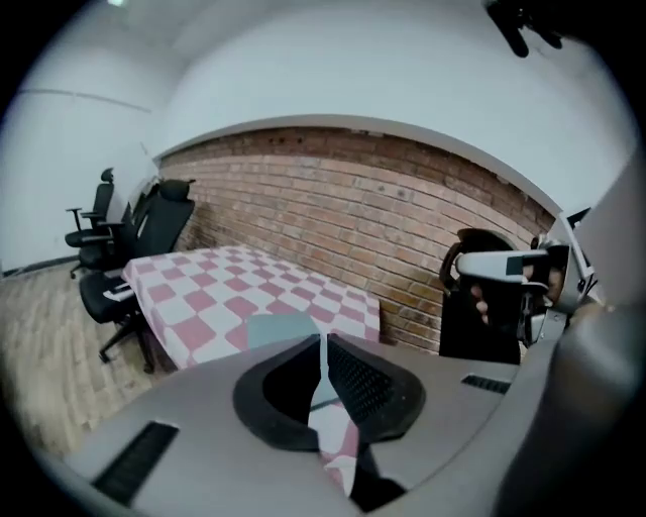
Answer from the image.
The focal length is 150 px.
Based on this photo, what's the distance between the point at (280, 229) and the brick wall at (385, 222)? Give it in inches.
20.3 in
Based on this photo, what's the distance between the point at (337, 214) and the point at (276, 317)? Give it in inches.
19.7 in
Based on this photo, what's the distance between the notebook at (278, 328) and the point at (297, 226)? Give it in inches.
20.8 in
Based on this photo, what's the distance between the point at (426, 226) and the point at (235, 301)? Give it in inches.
28.6 in
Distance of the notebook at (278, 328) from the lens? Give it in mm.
323 mm
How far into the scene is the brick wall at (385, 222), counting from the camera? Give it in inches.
23.7 in
